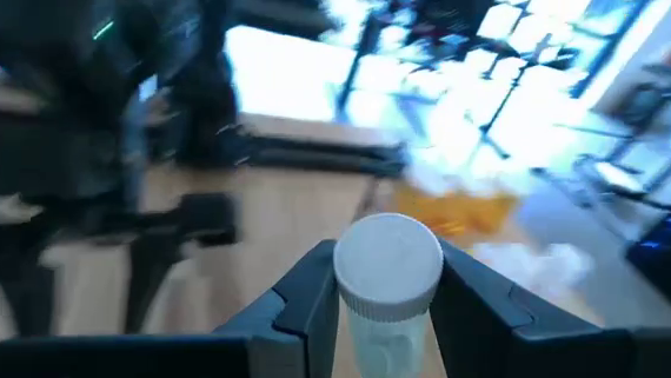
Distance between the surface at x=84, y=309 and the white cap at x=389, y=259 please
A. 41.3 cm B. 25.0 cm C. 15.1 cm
A
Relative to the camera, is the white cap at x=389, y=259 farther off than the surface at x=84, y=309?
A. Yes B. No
B
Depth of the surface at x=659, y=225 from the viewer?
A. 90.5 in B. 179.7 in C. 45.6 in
A
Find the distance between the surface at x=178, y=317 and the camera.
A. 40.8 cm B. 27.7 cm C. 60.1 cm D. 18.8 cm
A
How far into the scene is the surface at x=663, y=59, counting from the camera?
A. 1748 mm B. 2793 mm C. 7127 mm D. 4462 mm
B
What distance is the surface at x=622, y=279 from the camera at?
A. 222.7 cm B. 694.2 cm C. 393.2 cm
A
